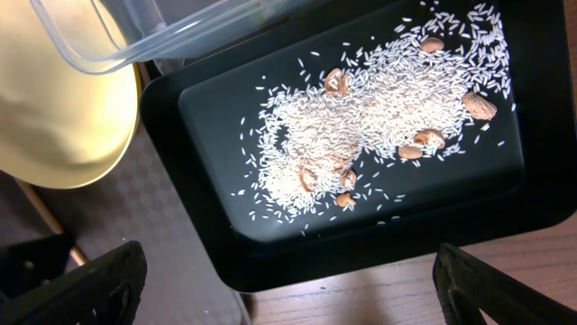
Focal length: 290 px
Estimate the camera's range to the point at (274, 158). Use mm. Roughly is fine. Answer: roughly 249 millimeters
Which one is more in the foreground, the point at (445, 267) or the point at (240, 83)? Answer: the point at (445, 267)
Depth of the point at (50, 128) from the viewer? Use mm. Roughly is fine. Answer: roughly 268 millimeters
